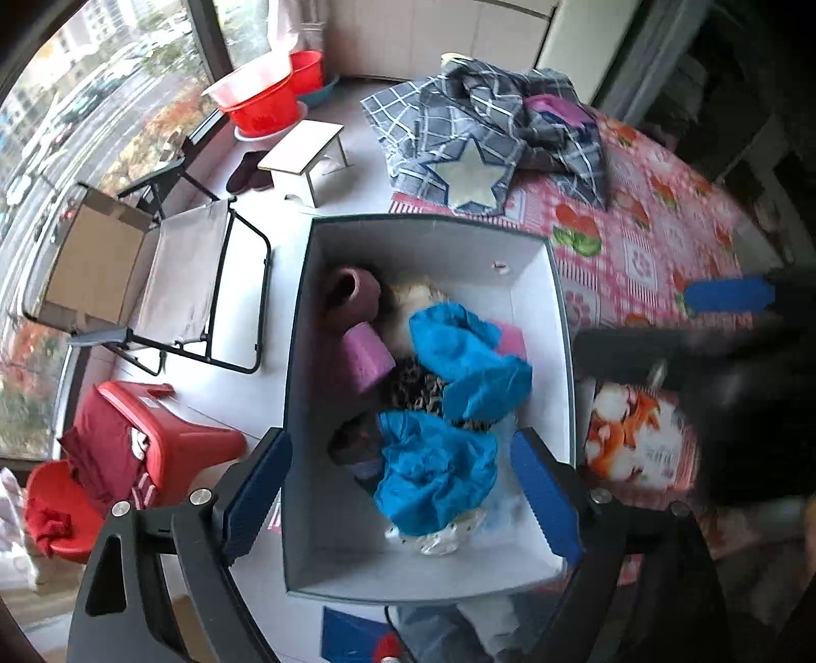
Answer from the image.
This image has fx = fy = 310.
Q: Determine the physical width of the pink foam block @ 365,365.
Options: 3.6cm | 6.7cm
A: 3.6cm
Q: If you measured from the camera, would the pink foam block @ 365,365 or the folding chair @ 188,275 be closer?
Options: the pink foam block | the folding chair
A: the pink foam block
